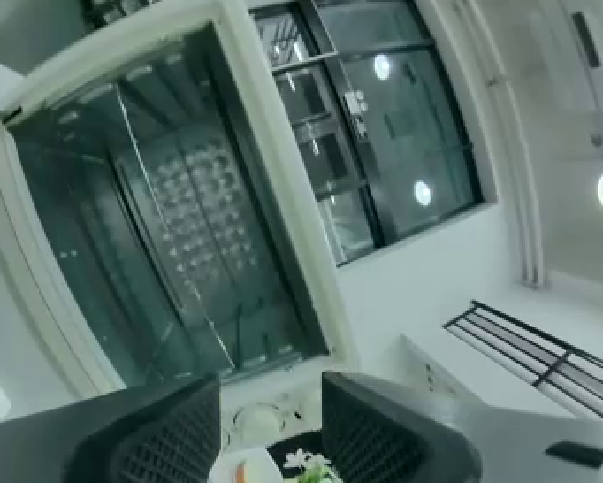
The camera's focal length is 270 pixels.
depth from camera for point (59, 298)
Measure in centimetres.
17.4 centimetres
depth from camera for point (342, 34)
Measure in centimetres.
299.1 centimetres
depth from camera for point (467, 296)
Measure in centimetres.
362.5 centimetres
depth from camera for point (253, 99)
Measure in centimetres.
18.3 centimetres
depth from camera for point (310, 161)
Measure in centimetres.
315.8 centimetres
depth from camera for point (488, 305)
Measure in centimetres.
356.3 centimetres
